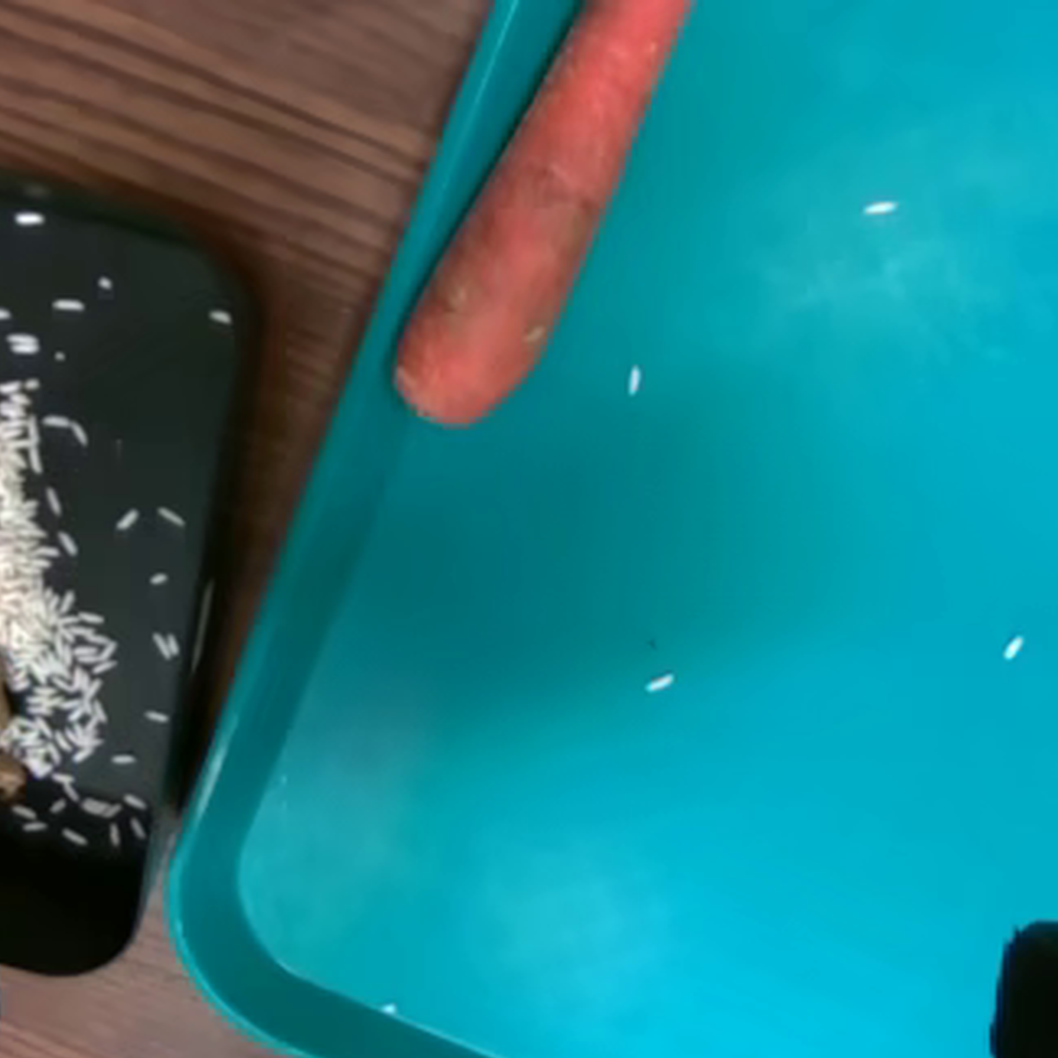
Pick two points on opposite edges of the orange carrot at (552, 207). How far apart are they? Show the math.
Real size ≈ 2.3 cm
Opposite edges: (492, 177), (594, 228)
Size in pixels = √((594 − 492)² + (228 − 177)²) = 114 px
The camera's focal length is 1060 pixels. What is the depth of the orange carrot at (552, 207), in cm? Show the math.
Depth = focal length × real size / size in pixels = 1060 × 2.3 / 114 = 21.4 cm
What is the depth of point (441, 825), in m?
0.28
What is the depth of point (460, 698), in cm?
27.0
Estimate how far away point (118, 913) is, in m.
0.28
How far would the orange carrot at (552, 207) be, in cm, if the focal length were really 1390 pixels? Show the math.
Depth = focal length × real size / size in pixels = 1390 × 2.3 / 114 = 28.0 cm
